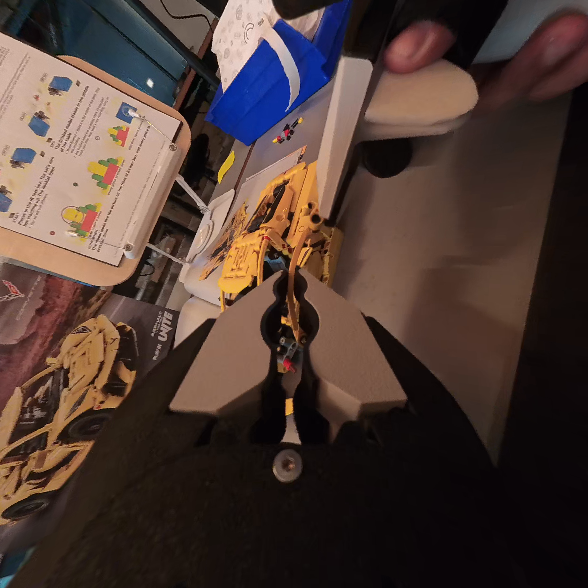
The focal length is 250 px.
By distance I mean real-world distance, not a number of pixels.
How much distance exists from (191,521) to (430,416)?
0.057m

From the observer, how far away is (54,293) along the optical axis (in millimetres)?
394

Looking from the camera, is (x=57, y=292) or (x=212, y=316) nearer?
(x=212, y=316)

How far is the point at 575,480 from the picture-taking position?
85 millimetres

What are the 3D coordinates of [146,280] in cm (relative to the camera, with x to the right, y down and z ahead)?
(-221.8, -19.5, 370.2)

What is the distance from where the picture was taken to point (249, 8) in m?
0.434

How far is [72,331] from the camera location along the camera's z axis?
404 millimetres

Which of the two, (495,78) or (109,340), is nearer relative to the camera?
(495,78)

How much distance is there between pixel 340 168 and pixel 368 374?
92 mm

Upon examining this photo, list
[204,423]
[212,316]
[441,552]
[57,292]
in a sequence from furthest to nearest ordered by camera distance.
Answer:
[57,292], [212,316], [204,423], [441,552]

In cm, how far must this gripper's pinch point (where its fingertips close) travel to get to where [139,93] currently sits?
51.4

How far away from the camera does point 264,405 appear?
0.236ft

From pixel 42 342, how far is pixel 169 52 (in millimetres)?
5109

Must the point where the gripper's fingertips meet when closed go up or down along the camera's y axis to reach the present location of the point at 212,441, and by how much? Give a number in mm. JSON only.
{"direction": "down", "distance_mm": 49}

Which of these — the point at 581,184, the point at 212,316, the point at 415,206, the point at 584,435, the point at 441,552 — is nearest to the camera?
the point at 441,552

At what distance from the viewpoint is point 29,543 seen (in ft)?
1.160

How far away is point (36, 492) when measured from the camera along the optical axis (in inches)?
14.25

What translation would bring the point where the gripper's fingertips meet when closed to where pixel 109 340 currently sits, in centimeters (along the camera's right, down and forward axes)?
(-32.3, 9.5, 27.9)

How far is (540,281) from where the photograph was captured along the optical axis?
117mm

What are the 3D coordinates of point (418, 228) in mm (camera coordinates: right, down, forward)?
(93, -49, 184)

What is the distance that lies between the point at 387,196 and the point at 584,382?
17.5 centimetres

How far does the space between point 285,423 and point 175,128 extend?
510 mm

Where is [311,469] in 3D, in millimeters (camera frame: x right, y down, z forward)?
(4, 35, 50)

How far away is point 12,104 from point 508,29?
62.1cm

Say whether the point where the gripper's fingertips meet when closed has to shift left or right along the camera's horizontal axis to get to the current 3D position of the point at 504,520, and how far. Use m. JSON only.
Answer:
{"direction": "right", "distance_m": 0.040}

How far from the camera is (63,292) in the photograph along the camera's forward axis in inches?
15.81
